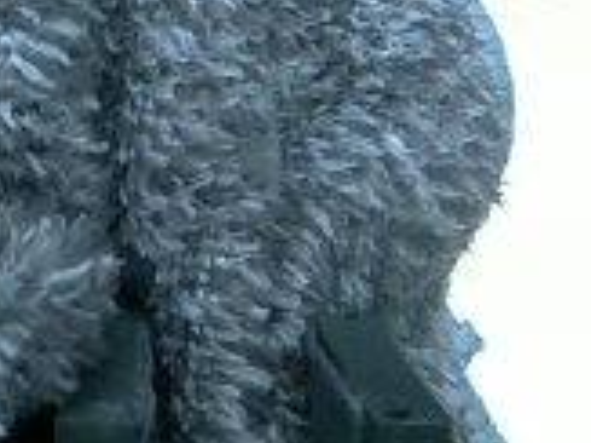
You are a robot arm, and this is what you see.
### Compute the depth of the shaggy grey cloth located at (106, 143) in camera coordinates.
0.095m

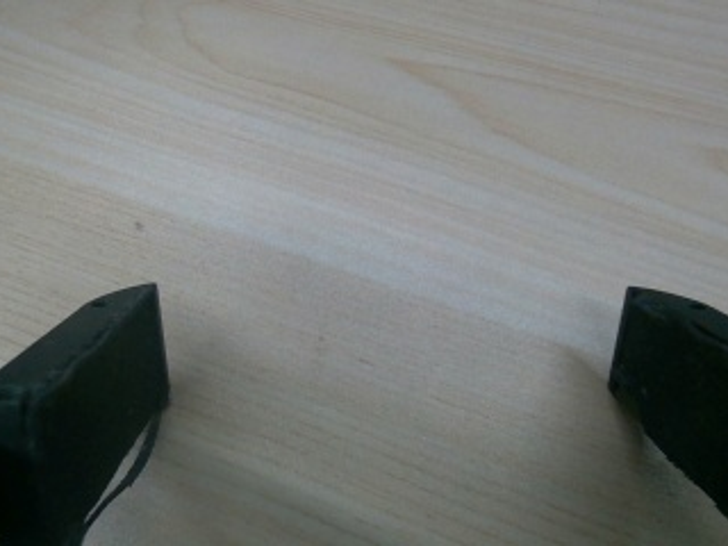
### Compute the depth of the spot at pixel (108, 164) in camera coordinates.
0.123m

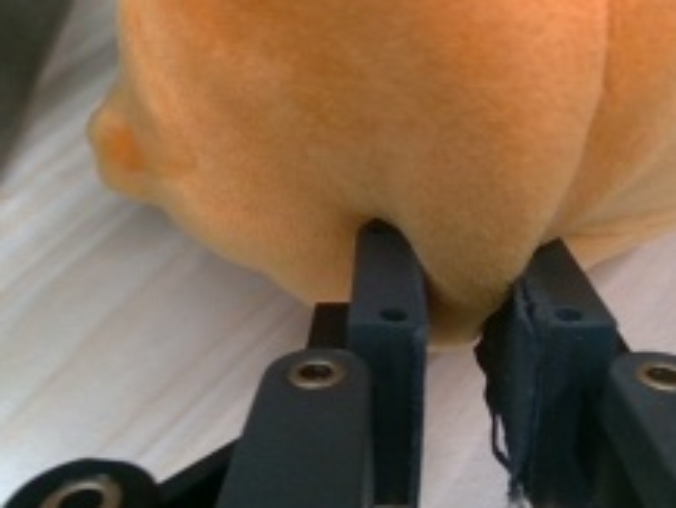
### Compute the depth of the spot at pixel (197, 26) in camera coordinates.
0.087m

